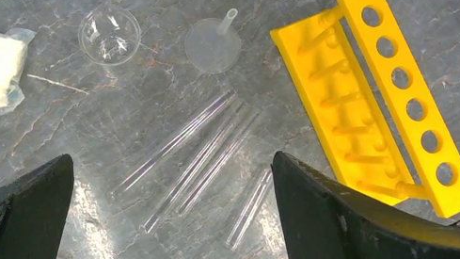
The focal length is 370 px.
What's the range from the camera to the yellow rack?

about 39.2 centimetres

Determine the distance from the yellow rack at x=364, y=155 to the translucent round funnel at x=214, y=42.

about 20.4 centimetres

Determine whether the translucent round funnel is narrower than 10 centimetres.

yes

